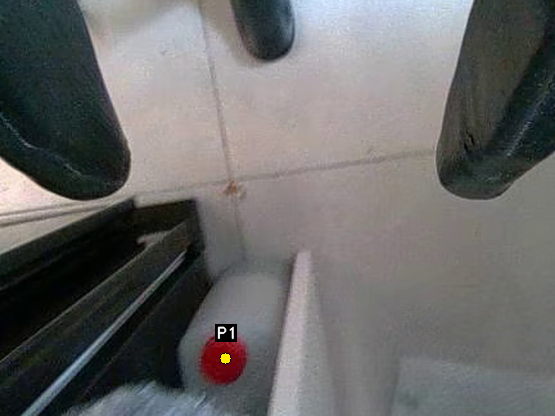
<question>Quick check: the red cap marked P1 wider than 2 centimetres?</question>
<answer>Yes</answer>
